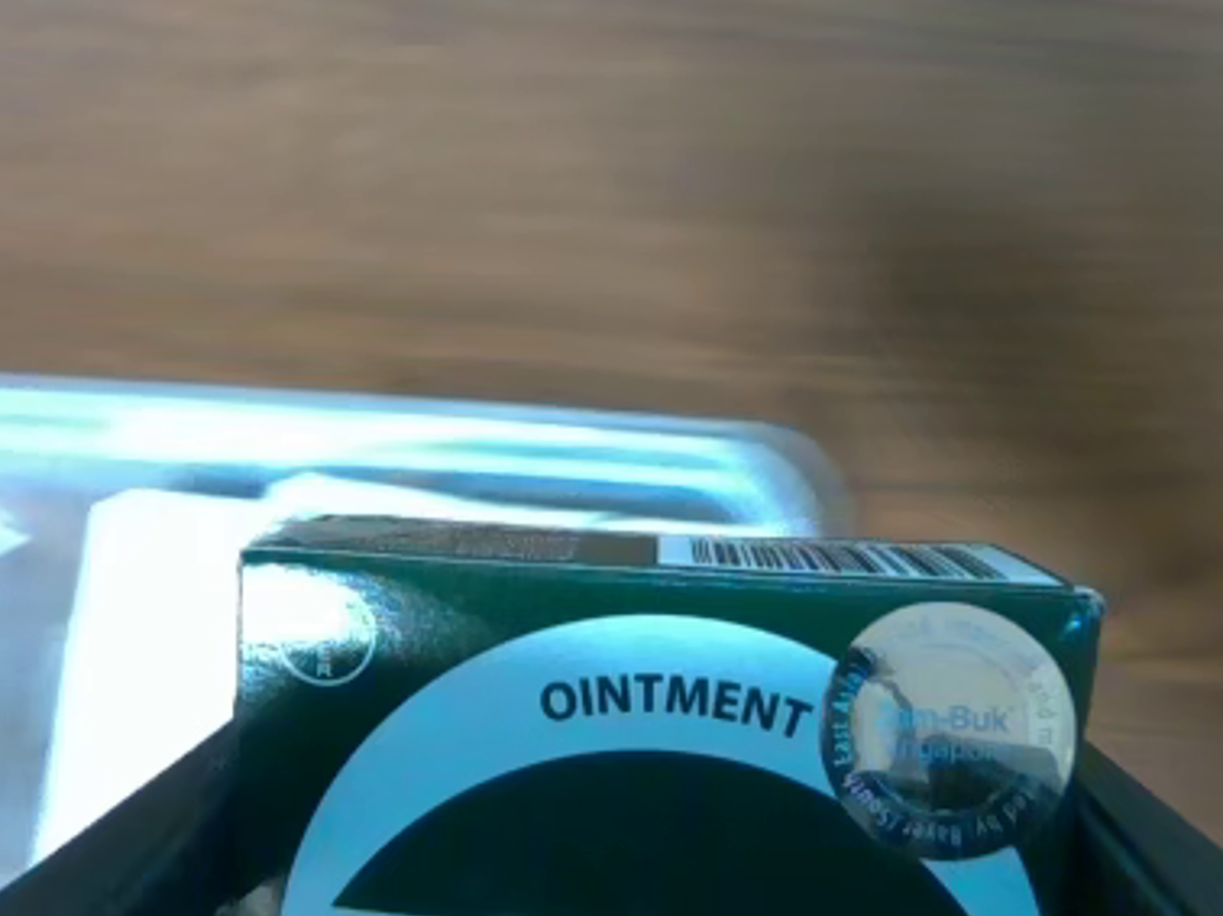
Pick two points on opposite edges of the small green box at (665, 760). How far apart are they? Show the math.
Real size ≈ 5.8 cm
Edge pixels: (241, 760), (1072, 760)
Size in pixels = 1072 - 241 = 831 px
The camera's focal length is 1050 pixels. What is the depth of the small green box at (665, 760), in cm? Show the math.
Distance from the camera = focal length · real size / size in pixels = 1050 · 5.8 / 831 = 7.3 cm
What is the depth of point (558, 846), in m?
0.073
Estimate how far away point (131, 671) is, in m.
0.277
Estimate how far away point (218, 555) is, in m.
0.284
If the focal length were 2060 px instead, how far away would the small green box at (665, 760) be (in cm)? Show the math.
Distance from the camera = focal length · real size / size in pixels = 2060 · 5.8 / 831 = 14.4 cm
